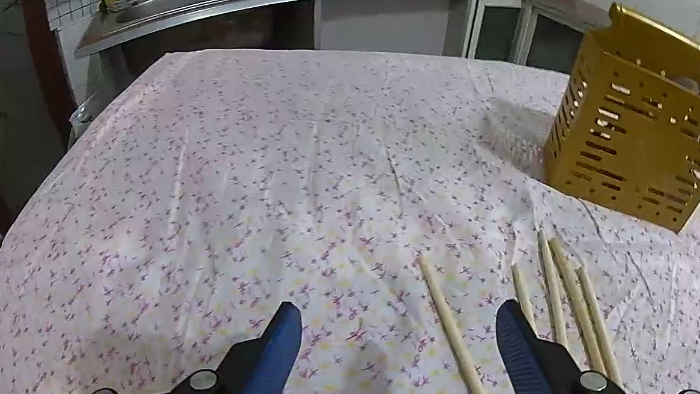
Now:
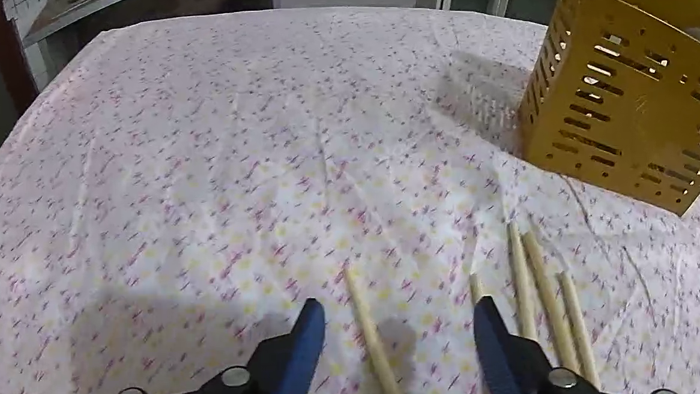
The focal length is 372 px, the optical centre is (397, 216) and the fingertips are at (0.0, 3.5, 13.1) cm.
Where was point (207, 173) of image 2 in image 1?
[299, 182]
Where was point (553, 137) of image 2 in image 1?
[572, 168]
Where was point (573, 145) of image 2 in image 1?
[587, 173]
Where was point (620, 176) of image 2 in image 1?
[625, 199]
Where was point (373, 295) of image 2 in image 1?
[441, 276]
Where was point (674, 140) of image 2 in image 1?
[669, 168]
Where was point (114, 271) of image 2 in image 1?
[221, 251]
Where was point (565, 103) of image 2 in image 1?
[582, 140]
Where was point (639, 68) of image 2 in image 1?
[639, 112]
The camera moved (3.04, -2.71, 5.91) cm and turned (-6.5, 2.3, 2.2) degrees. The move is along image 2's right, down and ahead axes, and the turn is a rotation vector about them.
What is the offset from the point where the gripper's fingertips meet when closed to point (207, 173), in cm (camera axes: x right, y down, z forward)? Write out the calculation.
Match in image 1: (299, 182)
Lens distortion: too large to triangulate
Depth by eye ≈ 20.5 cm
Right of the camera ≈ -11.6 cm
Down from the camera ≈ -2.6 cm
Offset = (right, down, depth) - fingertips = (-11.6, -2.6, 20.5) - (0.0, 3.5, 13.1) = (-11.6, -6.1, 7.4) cm
Between the fingers? no
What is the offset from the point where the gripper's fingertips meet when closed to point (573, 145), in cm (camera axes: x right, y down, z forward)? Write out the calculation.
Match in image 1: (587, 173)
Lens distortion: noticeable, but triangulation still works here
With the camera's turn undone = (587, 173) rotated by (6.5, -2.3, -2.2) degrees = (570, 124)
Disparity in y = 124 - 145 = -21 px
Pixels from centre = 124 - 216 = -92 px
Depth = (focal length × move down - pixels from centre × move ahead) / disparity = (372 × (-2.71) - (-92) × 5.91) / (-21) = (-1008.12 - (-543.72)) / (-21) = -464.4 / (-21) = 22.1 cm
Right of the camera ≈ 11.5 cm
Down from the camera ≈ -4.7 cm
Offset = (right, down, depth) - fingertips = (11.5, -4.7, 22.1) - (0.0, 3.5, 13.1) = (11.5, -8.2, 9.0) cm
Between the fingers? no
